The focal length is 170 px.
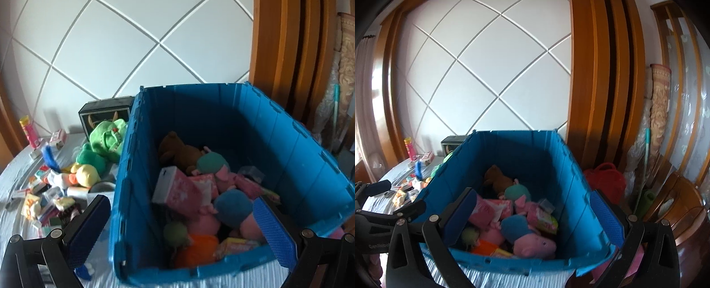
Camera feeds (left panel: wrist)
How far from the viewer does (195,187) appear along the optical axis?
1.330ft

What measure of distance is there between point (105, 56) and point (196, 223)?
785 millimetres

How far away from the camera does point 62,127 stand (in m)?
0.90

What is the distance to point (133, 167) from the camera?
264 millimetres

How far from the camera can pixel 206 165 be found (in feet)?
1.74

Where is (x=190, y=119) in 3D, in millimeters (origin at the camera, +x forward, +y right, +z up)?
(648, 47, 93)

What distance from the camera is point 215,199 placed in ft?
1.38

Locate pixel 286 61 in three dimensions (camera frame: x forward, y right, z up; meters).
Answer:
(0.597, 0.483, 0.375)

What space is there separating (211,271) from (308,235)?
12.3 centimetres

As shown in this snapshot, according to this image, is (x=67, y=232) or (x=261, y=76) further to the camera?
(x=261, y=76)

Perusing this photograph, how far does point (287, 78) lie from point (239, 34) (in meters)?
0.30

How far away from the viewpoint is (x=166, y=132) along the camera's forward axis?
66.5 cm

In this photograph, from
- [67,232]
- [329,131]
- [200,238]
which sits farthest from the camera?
[329,131]

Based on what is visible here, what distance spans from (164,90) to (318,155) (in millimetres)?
504

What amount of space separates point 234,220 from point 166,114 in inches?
16.80

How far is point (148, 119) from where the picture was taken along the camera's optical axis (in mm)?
498

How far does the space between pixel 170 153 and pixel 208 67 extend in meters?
0.47

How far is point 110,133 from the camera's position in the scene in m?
0.65

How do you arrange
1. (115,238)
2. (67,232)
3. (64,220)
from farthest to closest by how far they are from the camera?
(64,220), (115,238), (67,232)

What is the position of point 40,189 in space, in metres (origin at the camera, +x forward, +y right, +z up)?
(0.538, -0.574, -0.188)

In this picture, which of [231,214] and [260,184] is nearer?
[231,214]

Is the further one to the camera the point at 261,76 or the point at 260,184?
the point at 261,76

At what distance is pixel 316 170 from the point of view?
275 mm
